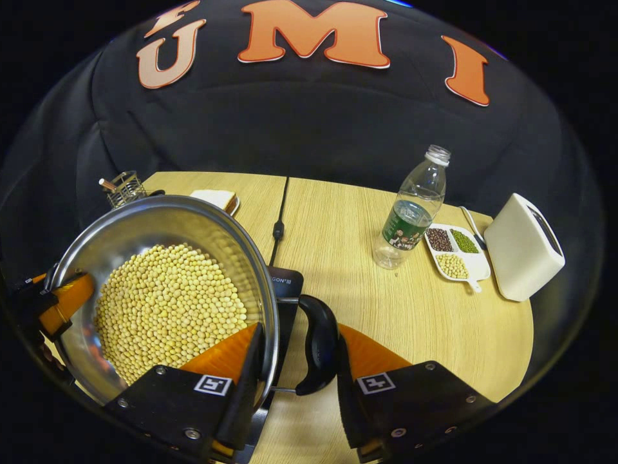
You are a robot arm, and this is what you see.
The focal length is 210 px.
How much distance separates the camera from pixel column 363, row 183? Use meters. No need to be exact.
It's 0.59 m away.
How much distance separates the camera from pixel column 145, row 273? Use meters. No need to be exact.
It's 0.18 m away.
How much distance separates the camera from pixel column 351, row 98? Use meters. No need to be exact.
It's 0.41 m away.
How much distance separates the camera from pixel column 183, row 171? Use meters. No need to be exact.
It's 0.57 m away.
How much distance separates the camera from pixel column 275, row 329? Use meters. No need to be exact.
It's 0.11 m away.
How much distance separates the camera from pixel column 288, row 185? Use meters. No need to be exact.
It's 0.52 m away.
